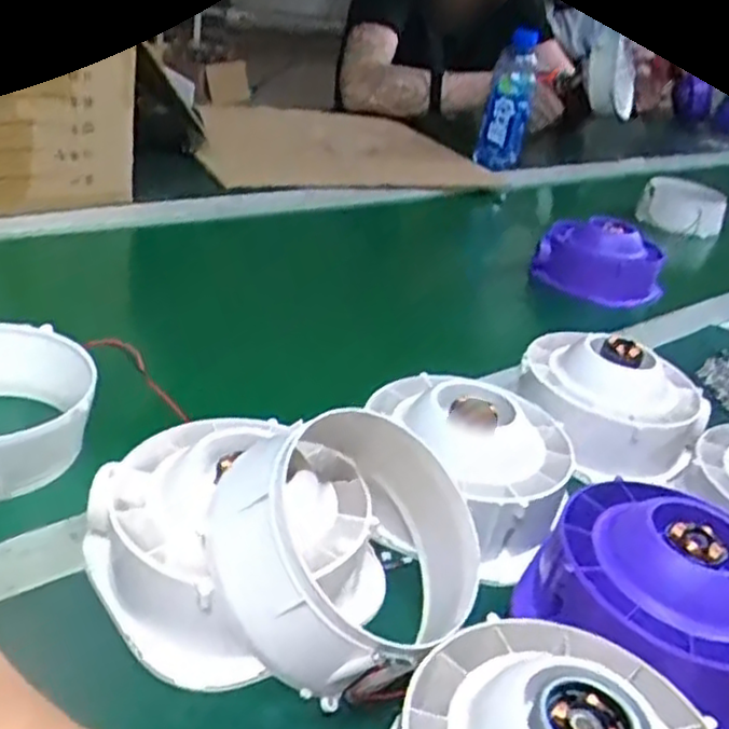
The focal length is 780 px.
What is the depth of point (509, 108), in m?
1.226
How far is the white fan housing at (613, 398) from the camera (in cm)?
59.1
